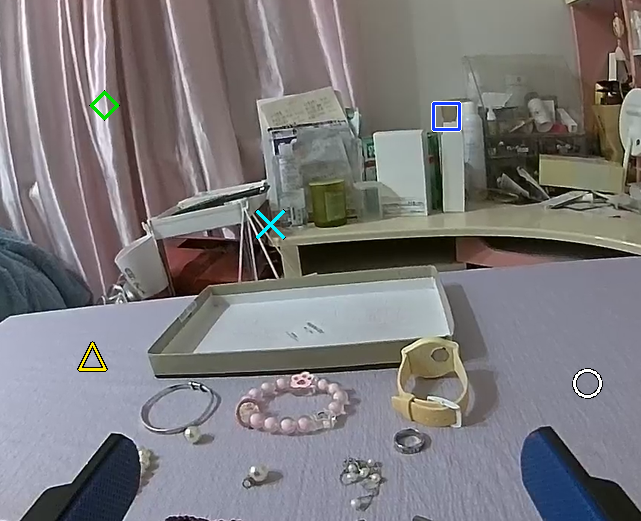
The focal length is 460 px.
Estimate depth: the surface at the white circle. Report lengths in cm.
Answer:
32.2 cm
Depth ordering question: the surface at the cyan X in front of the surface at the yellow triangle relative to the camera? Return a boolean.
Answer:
false
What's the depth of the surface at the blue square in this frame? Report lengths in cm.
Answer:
123.4 cm
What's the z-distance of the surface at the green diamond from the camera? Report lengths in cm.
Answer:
112.7 cm
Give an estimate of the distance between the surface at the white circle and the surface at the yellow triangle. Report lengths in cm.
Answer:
53.4 cm
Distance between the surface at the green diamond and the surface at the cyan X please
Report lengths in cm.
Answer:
62.1 cm
